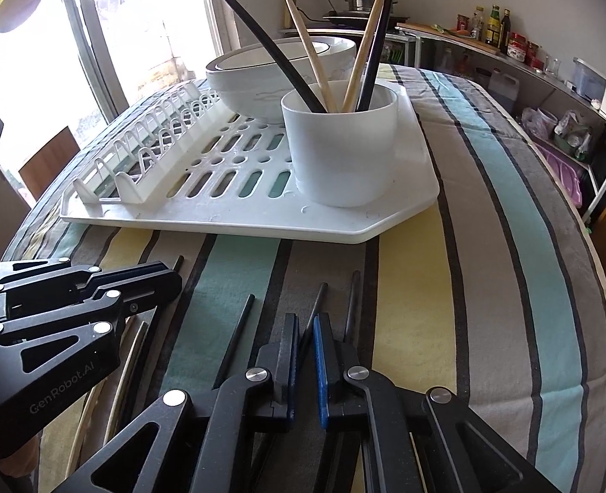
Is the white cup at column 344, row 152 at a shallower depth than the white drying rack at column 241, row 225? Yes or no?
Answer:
yes
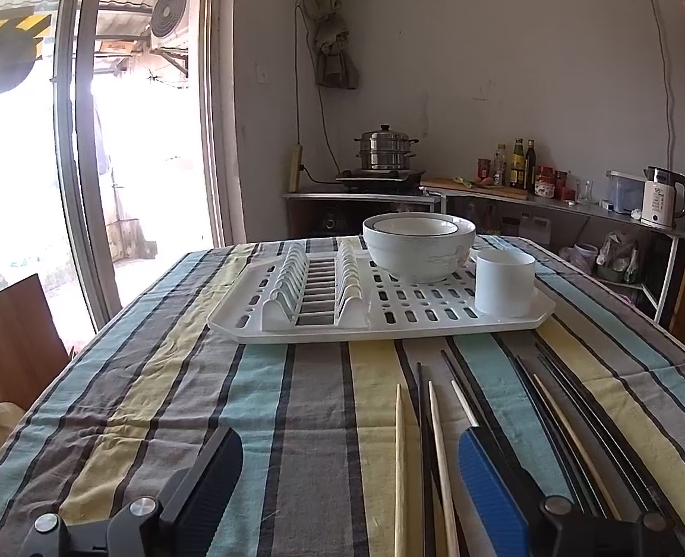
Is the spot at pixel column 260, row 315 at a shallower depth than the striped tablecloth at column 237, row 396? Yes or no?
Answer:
no
